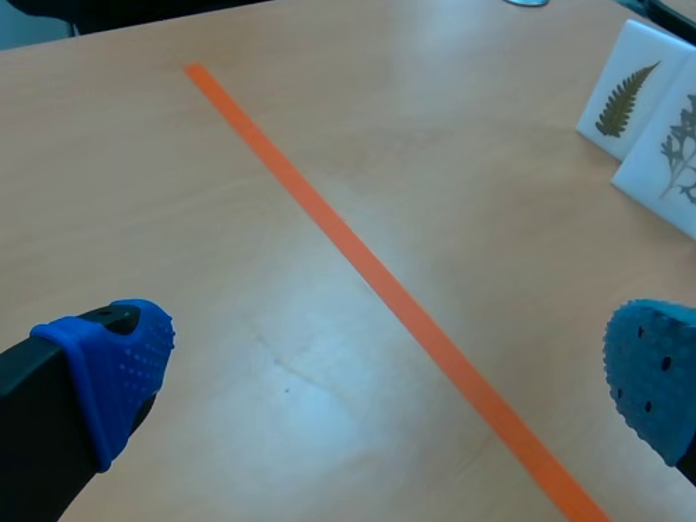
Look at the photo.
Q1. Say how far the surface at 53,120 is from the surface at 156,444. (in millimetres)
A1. 306 mm

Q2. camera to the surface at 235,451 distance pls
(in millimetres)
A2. 294 mm

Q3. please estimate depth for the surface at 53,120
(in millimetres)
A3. 458 mm

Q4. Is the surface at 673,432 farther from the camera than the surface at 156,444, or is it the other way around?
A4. the surface at 156,444

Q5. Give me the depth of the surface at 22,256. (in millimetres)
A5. 365 mm

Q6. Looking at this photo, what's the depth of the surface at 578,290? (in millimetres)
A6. 394 mm

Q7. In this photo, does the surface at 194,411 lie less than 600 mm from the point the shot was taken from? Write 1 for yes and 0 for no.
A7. 1

